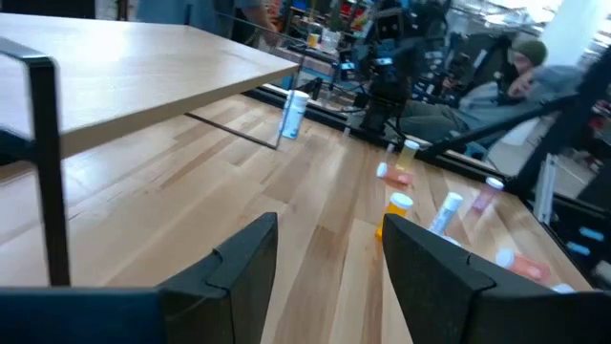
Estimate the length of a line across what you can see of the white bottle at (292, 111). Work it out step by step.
Actual size ≈ 9.2 cm
Opposite edges: (285, 137), (299, 90)
Size in pixels = √((299 − 285)² + (137 − 90)²) = 49 px
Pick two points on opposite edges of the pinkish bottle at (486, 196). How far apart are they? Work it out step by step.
Actual size ≈ 6.4 cm
Opposite edges: (479, 210), (496, 180)
Size in pixels = √((496 − 479)² + (210 − 180)²) = 34 px
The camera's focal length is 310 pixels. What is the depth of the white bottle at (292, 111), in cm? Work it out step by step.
Depth = focal length × actual size ÷ size in pixels = 310 × 9.2 ÷ 49 = 58.2 cm
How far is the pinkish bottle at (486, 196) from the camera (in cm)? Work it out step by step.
Depth = focal length × actual size ÷ size in pixels = 310 × 6.4 ÷ 34 = 58.4 cm
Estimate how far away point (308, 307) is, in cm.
27.2
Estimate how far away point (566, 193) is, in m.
0.748
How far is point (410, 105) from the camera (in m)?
0.713
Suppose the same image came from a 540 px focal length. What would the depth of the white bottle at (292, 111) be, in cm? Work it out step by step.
Depth = focal length × actual size ÷ size in pixels = 540 × 9.2 ÷ 49 = 101.4 cm
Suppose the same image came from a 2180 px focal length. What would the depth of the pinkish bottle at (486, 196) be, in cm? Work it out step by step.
Depth = focal length × actual size ÷ size in pixels = 2180 × 6.4 ÷ 34 = 410.4 cm
